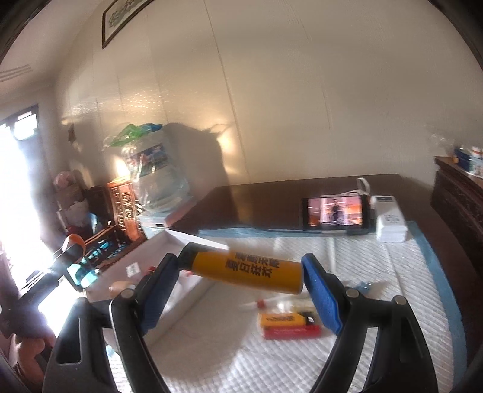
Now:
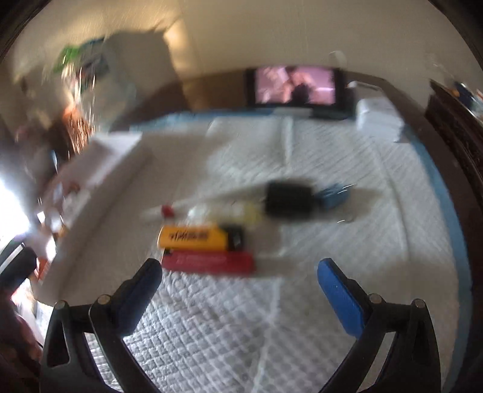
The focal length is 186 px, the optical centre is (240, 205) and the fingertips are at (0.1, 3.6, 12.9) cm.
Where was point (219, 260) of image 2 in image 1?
[301, 330]
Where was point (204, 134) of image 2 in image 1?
[272, 248]
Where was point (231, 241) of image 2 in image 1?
[307, 319]
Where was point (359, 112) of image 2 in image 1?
[378, 227]
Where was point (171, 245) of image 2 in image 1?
[269, 325]
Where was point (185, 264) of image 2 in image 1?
[279, 335]
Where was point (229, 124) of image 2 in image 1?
[289, 243]
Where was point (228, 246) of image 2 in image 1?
[305, 323]
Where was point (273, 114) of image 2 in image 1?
[320, 235]
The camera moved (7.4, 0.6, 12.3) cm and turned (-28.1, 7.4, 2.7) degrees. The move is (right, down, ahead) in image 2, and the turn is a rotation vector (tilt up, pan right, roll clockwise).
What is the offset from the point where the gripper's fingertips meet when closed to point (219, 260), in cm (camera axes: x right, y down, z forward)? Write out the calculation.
In image 1: (301, 330)
Lens distortion: too large to triangulate
Depth ≈ 13.5 cm
Right of the camera = (x - centre x) * depth / focal length = (219 - 240) * 13.5 / 186 = -1.5 cm
Down from the camera = (y - centre y) * depth / focal length = (260 - 205) * 13.5 / 186 = 4.0 cm
From the fingertips = (right, down, depth) - fingertips = (-1.5, 4.0, 13.5) - (0.1, 3.6, 12.9) = (-1.6, 0.4, 0.6) cm
Would closing now pinch that exact spot? yes
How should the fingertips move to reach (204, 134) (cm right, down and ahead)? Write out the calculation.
In image 1: (272, 248)
Lens distortion: too large to triangulate
Depth ≈ 27.3 cm
Right of the camera ≈ -5.6 cm
Down from the camera ≈ -11.1 cm
From the fingertips = (right, down, depth) - fingertips = (-5.6, -11.1, 27.3) - (0.1, 3.6, 12.9) = (-5.7, -14.7, 14.4) cm
Would closing now pinch that exact spot? no
